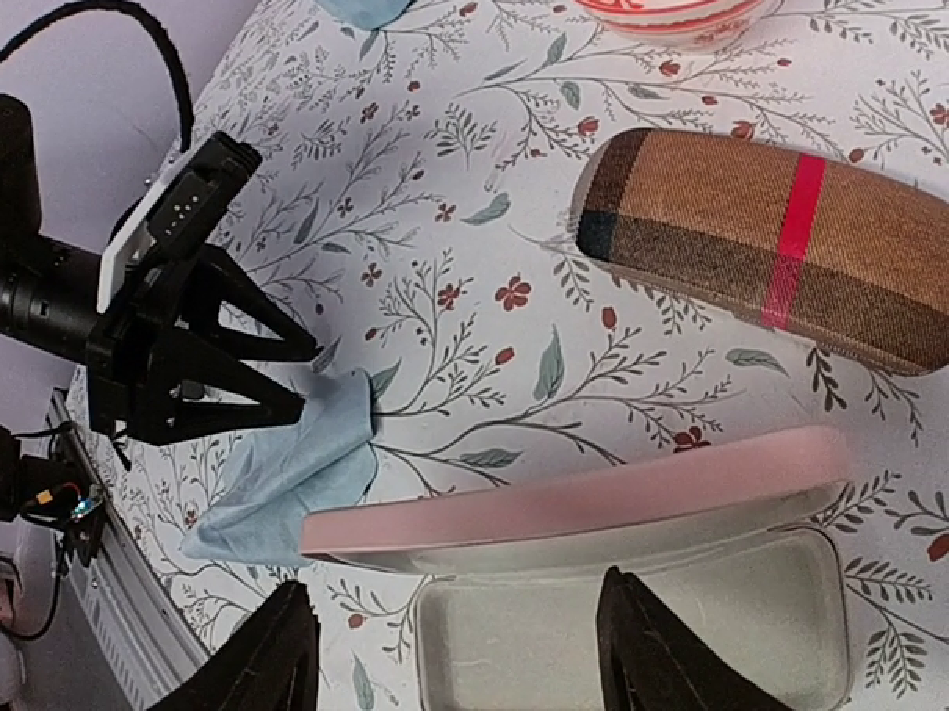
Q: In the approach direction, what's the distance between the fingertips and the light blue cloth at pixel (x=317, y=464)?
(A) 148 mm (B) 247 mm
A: A
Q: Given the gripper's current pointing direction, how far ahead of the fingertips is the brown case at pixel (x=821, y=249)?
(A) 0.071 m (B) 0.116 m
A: A
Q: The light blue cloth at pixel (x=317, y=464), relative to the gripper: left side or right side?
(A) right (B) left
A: B
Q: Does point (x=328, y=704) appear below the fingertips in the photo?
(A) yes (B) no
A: A
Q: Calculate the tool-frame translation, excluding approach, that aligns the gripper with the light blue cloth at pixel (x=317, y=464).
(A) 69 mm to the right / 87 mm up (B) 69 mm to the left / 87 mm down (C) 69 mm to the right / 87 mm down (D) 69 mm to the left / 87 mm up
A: B
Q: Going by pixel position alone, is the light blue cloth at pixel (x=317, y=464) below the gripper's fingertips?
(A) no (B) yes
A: A
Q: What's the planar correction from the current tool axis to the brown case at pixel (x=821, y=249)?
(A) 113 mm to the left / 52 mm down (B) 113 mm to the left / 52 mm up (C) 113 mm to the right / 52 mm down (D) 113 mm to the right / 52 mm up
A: D
